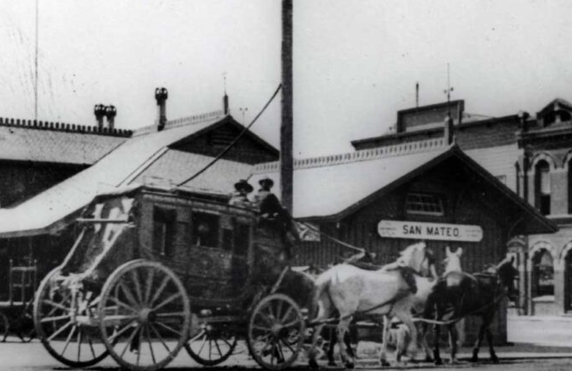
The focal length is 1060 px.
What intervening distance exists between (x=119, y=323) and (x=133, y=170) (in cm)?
1317

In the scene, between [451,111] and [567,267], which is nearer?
[567,267]

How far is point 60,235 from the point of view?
2403cm

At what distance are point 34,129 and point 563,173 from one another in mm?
25010

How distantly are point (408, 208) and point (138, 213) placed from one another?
33.9ft

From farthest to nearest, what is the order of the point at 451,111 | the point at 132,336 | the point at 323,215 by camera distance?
the point at 451,111
the point at 323,215
the point at 132,336

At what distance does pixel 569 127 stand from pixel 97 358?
35.3m

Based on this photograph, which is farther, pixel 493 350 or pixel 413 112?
pixel 413 112

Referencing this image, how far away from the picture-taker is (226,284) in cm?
1530

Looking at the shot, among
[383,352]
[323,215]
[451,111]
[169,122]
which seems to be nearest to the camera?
[383,352]

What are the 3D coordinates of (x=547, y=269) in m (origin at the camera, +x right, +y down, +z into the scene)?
(11.71, 3.74, 47.49)

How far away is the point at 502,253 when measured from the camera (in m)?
24.7

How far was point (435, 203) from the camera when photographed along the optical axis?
24.0 metres

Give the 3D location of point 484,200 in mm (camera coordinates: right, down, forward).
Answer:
(4578, 351, 24490)

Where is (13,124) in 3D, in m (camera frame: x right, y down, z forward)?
(-8.18, -1.83, 31.80)

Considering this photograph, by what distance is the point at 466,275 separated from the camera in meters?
18.8

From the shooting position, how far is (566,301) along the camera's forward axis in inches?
1815

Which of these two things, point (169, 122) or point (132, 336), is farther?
point (169, 122)

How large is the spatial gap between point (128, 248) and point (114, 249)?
0.20m

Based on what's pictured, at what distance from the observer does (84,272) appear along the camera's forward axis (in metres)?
14.4

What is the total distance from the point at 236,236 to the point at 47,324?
9754mm

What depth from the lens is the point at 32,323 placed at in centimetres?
2401

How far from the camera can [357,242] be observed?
72.6 ft
